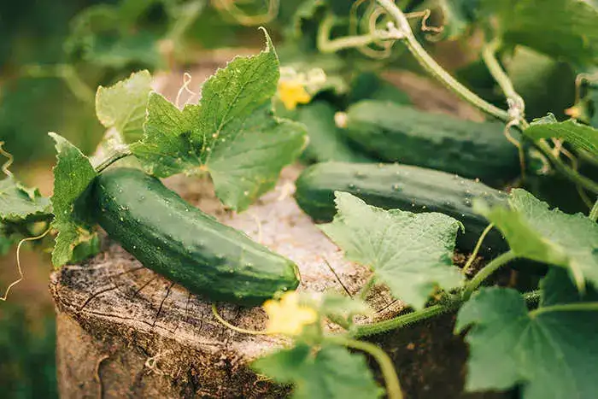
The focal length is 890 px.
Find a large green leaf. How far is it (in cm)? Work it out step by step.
Position in the image: (225, 132)
Edges: (142, 162), (301, 125)
Apparent span = √((301 − 142)² + (162 − 125)²) = 163 px
Real span ≈ 9.7 cm
Distance from the camera = focal length × real span ÷ apparent span = 890 × 9.7 ÷ 163 = 53.0 cm
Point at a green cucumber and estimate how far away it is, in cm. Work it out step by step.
Position in the image: (401, 195)
Edges: (300, 178), (505, 205)
Apparent span = √((505 − 300)² + (205 − 178)²) = 207 px
Real span ≈ 12.8 cm
Distance from the camera = focal length × real span ÷ apparent span = 890 × 12.8 ÷ 207 = 55.0 cm
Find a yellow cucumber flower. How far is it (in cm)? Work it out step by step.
Position in the image: (288, 315)
Edges: (267, 314), (317, 316)
Apparent span = √((317 − 267)² + (316 − 314)²) = 50 px
Real span ≈ 2.4 cm
Distance from the camera = focal length × real span ÷ apparent span = 890 × 2.4 ÷ 50 = 42.7 cm
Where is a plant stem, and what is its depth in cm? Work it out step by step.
Position in the image: (423, 316)
Edges: (351, 331), (539, 292)
Apparent span = √((539 − 351)² + (331 − 292)²) = 192 px
Real span ≈ 10.4 cm
Distance from the camera = focal length × real span ÷ apparent span = 890 × 10.4 ÷ 192 = 48.2 cm
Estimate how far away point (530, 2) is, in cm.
59.5
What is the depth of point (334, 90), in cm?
66.1
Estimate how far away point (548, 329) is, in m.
0.435
